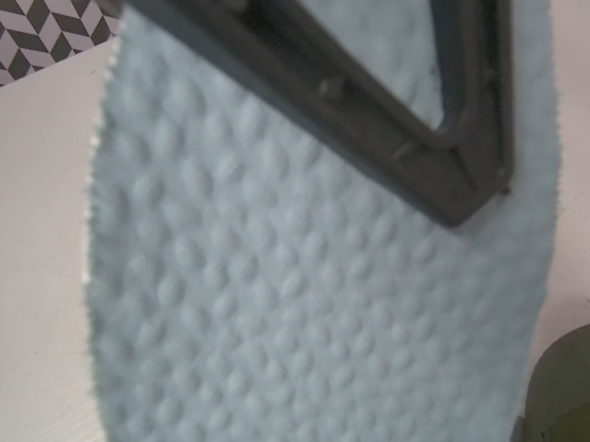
The surface at 120,231 appears at a camera distance of 47 millimetres.
Comparing the surface at 12,31 and the surface at 223,80, the smaller distance from the camera belongs to the surface at 223,80.
The scene depth at the surface at 318,277 is 54 millimetres.
The surface at 62,439 is at a depth of 215 millimetres.
The surface at 44,407 sits 226 millimetres from the camera.
